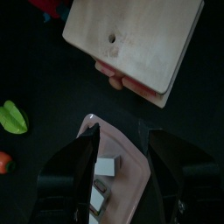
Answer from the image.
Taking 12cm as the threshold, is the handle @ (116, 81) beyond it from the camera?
yes
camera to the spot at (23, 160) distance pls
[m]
That's 0.348m.
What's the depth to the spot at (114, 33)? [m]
Roughly 0.164m from the viewpoint.
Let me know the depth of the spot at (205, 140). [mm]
It's about 218mm away.
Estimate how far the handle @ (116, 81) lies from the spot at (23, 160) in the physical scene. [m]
Just about 0.299m.
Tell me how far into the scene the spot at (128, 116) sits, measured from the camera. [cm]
About 26.4cm.
